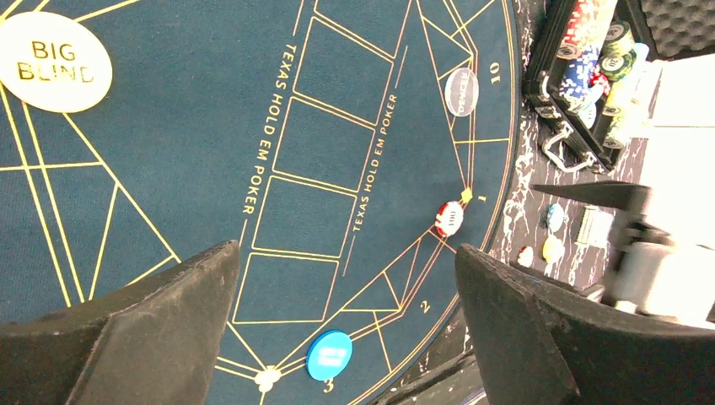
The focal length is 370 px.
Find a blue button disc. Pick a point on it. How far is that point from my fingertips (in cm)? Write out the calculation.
Where the fingertips would meet: pixel (344, 249), depth: about 14.9 cm
Blue button disc: pixel (331, 348), depth: about 35.2 cm
Forward = object depth - fingertip depth = 35.2 - 14.9 = 20.3 cm
Right of the fingertips: about -1.6 cm
Down from the fingertips: about 12.0 cm
Total distance = sqrt(forward^2 + right^2 + down^2) = sqrt(20.3^2 + (-1.6)^2 + 12.0^2) = 23.6 cm
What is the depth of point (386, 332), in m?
0.403
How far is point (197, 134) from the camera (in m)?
0.246
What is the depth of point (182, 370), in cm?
10.1
